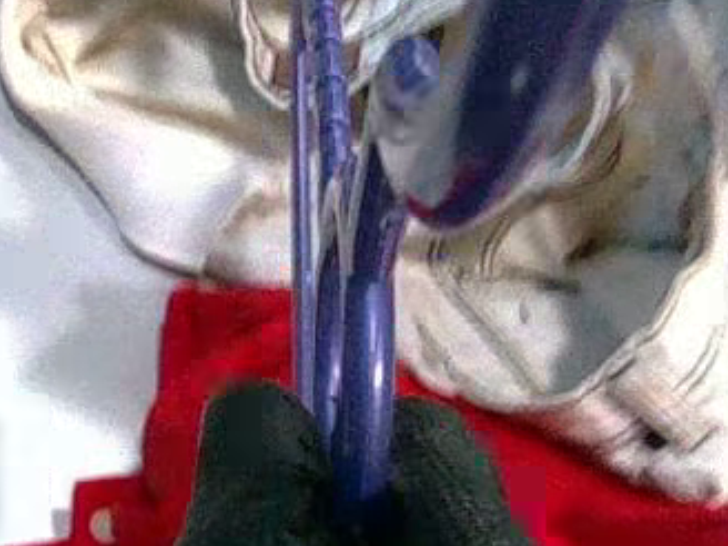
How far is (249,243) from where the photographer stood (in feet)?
1.071

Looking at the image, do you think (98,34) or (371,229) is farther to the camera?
(98,34)

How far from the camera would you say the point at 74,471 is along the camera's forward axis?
0.260 meters

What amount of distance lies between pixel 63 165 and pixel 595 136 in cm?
19.3

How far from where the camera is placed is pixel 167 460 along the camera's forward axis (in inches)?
9.02

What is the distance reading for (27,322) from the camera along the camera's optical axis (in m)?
0.282

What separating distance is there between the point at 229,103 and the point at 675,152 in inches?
6.59

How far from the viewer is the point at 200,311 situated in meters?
0.291

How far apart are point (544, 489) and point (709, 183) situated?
10.6cm

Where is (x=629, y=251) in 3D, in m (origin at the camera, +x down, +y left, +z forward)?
(-0.007, -0.096, 0.344)

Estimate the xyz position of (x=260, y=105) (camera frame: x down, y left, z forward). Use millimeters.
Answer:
(-67, 43, 370)

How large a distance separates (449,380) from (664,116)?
10.7cm

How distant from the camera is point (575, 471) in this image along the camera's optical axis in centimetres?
29.1

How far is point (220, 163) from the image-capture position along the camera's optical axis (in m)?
0.335

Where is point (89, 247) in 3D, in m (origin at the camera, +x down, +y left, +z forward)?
(-0.009, 0.099, 0.318)

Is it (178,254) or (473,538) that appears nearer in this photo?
(473,538)

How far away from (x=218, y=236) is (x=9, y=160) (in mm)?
81

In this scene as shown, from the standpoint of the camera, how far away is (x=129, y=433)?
11.04 inches

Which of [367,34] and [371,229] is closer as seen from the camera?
[371,229]

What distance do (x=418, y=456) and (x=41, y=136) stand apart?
0.298 m

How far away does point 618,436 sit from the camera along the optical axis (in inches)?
10.85
